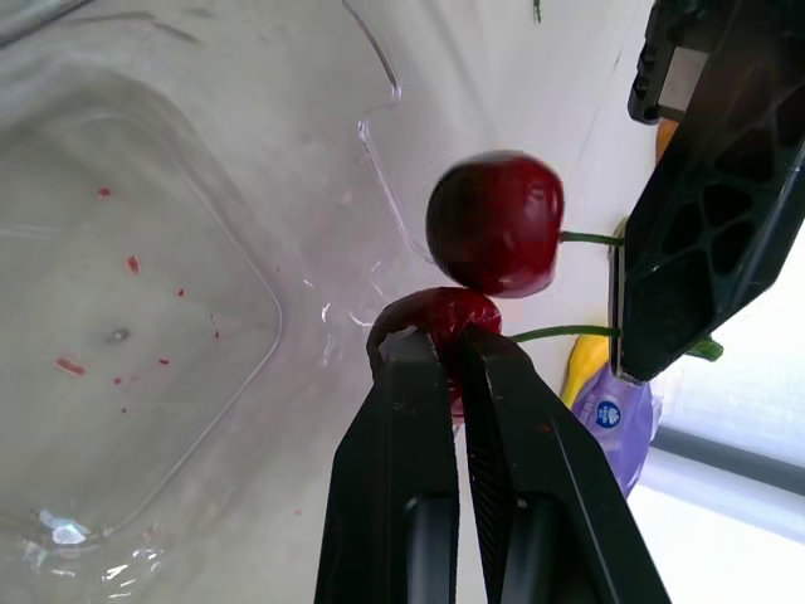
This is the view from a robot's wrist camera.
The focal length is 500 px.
Hey, how wide's the red cherry near (496, 208)?
=> 2.7 centimeters
